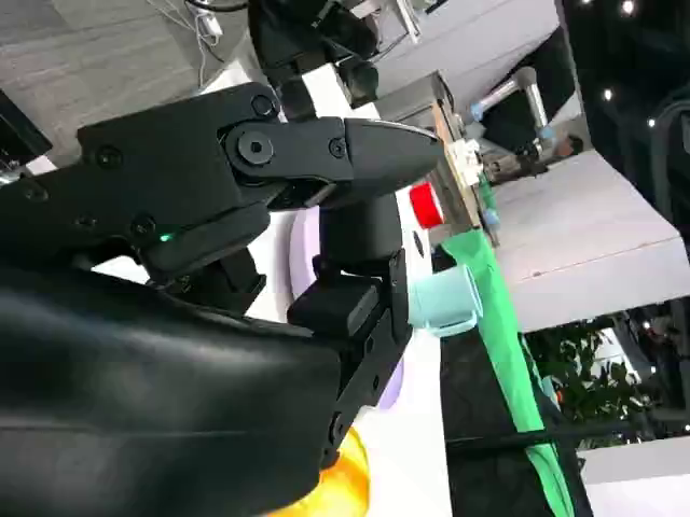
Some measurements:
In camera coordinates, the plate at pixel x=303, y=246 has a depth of 0.30 m.
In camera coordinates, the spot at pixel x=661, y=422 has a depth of 0.68 m.
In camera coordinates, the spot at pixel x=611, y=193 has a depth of 2.77 m.
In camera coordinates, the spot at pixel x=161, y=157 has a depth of 0.07 m.
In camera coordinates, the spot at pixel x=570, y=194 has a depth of 2.93 m.
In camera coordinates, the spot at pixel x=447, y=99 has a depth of 2.41 m.
